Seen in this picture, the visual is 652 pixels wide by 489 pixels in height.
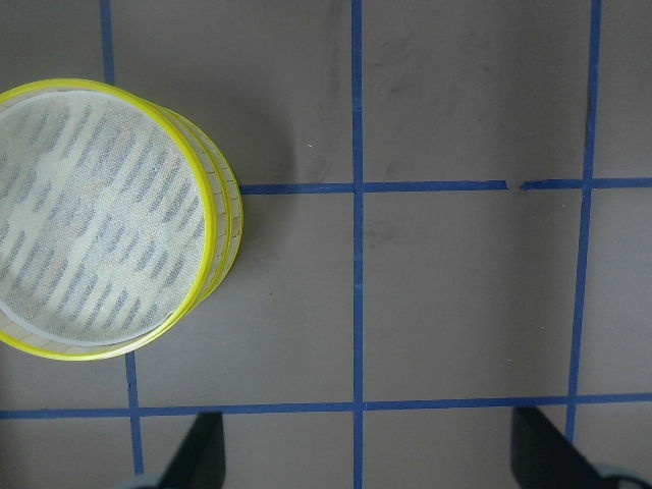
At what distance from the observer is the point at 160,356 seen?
50.3cm

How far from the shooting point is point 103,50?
454 mm

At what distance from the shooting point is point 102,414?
51.2cm

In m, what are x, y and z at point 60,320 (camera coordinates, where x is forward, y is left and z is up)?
(0.399, 0.231, -0.067)

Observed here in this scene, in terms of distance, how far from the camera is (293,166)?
0.475 m

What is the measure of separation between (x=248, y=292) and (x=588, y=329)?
36.8cm

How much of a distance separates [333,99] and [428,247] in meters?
0.178

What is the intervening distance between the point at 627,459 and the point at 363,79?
1.687ft

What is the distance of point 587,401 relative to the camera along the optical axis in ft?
1.706

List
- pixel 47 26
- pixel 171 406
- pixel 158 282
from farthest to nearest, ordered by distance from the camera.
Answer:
pixel 171 406 → pixel 47 26 → pixel 158 282

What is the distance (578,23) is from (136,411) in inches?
23.89

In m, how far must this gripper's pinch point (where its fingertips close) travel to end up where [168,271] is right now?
0.284

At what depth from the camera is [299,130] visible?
0.470 metres

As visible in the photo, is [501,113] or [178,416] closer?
[501,113]

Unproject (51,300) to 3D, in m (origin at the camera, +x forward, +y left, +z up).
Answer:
(0.399, 0.239, -0.050)

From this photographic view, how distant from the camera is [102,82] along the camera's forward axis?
0.458 m

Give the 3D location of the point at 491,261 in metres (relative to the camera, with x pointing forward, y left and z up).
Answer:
(0.494, -0.167, -0.021)

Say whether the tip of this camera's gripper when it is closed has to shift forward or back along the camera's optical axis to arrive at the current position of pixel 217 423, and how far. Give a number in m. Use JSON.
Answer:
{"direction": "back", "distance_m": 0.022}

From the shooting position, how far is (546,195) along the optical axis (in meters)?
0.484

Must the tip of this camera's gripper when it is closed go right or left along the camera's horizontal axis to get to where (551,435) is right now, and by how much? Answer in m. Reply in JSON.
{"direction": "right", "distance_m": 0.047}

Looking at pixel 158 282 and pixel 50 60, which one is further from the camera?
pixel 50 60

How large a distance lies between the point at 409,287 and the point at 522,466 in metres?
0.361

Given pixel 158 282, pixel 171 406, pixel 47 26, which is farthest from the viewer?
pixel 171 406

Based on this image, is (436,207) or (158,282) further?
(436,207)

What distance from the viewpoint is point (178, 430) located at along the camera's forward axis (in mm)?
516

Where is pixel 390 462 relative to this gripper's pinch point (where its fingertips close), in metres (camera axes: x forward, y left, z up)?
(0.367, -0.055, -0.187)

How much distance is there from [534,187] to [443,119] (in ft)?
0.386
